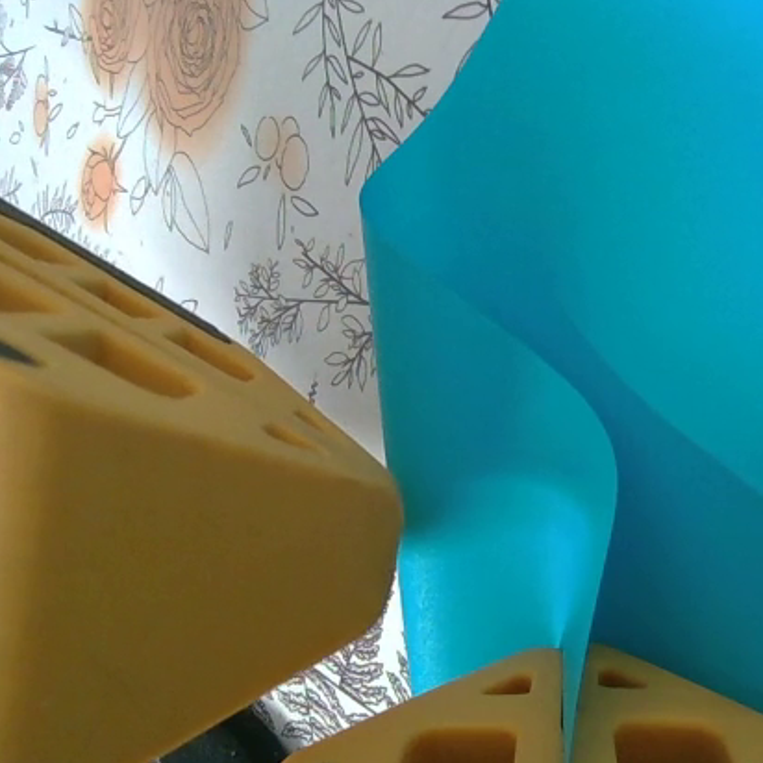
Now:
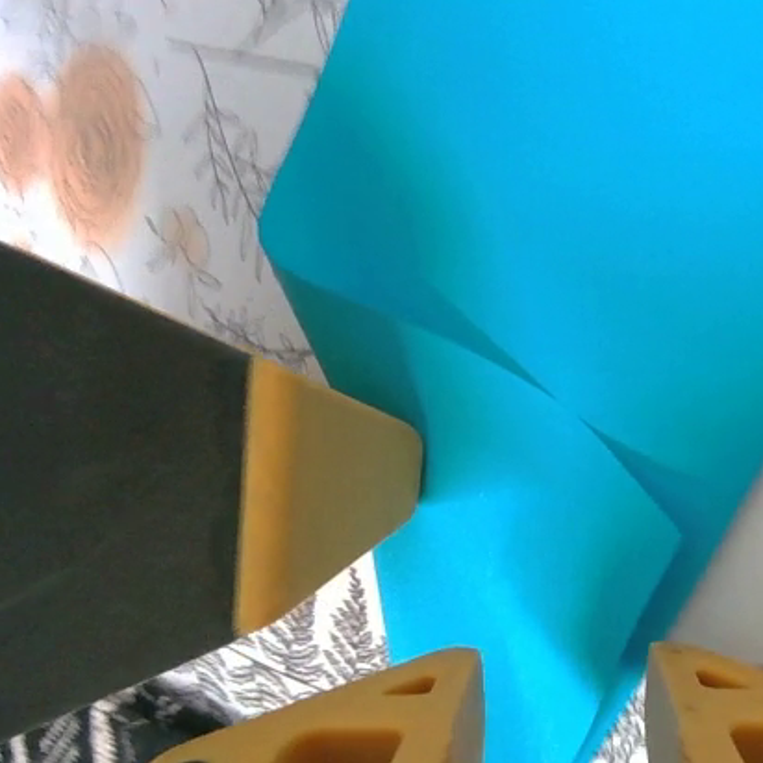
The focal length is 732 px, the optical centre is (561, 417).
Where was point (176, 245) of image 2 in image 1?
[271, 161]
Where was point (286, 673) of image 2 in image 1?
[341, 687]
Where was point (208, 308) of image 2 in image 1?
[299, 241]
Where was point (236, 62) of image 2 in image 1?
out of view
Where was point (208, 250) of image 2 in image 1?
[307, 171]
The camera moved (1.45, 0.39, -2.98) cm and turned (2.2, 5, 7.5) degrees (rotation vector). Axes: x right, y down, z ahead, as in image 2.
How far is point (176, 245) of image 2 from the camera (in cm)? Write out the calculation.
In image 1: (271, 161)
Lens distortion: small
Corrected for the turn = (271, 161) rotated by (-2.2, -5, -7.5) degrees = (168, 227)
Parallax in y = 227 - 245 = -18 px
Pixels from centre = 227 - 417 = -190 px
Depth = (focal length * move down - pixels from centre * move ahead) / parallax = (732 * 0.39 - (-190) * (-2.98)) / (-18) = (285.48 - 566.2) / (-18) = -280.72 / (-18) = 15.6 cm
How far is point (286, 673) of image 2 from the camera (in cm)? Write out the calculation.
In image 1: (341, 687)
Lens distortion: small
Corrected for the turn = (341, 687) rotated by (-2.2, -5, -7.5) degrees = (307, 760)
Parallax in y = 760 - 673 = 87 px
Pixels from centre = 760 - 417 = 343 px
Depth = (focal length * move down - pixels from centre * move ahead) / parallax = (732 * 0.39 - 343 * (-2.98)) / 87 = (285.48 - (-1022.14)) / 87 = 1307.62 / 87 = 15.0 cm
